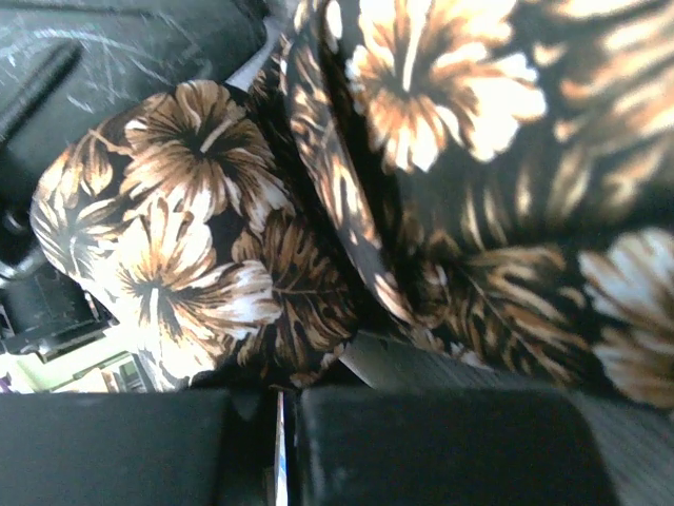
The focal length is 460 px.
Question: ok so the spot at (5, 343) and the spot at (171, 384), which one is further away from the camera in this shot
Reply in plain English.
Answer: The spot at (5, 343).

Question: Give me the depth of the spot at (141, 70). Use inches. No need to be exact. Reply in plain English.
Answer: I'd say 3 inches.

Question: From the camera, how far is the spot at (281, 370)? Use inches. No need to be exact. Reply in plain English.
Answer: Estimated at 3 inches.

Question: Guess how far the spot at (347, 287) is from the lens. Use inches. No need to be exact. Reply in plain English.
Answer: Its depth is about 3 inches.

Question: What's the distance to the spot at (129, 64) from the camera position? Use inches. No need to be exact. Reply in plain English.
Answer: The spot at (129, 64) sits about 3 inches away.

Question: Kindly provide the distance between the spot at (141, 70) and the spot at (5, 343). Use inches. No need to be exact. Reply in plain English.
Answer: Roughly 14 inches in a straight line.

